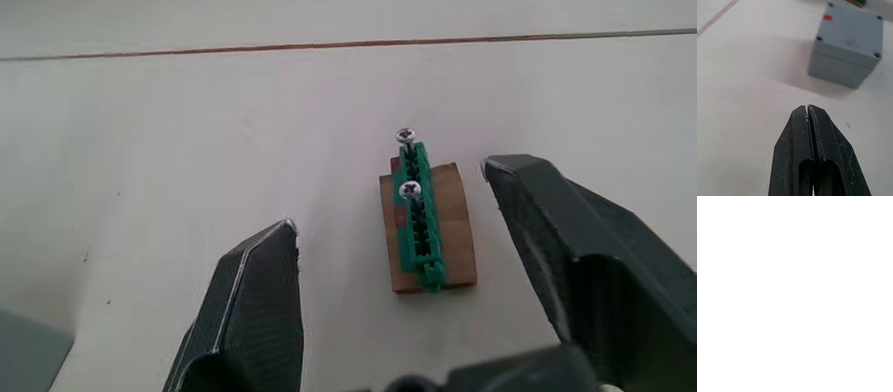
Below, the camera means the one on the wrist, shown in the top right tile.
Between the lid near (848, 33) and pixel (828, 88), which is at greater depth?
It would be pixel (828, 88).
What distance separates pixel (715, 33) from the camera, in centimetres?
24.5 centimetres from the camera.
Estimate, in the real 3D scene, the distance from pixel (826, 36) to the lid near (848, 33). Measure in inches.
Best guess: 1.1 inches.
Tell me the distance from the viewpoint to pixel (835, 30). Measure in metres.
About 0.180 metres.
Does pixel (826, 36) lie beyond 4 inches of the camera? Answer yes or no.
yes
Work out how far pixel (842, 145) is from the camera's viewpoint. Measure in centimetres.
That's 6.5 centimetres.
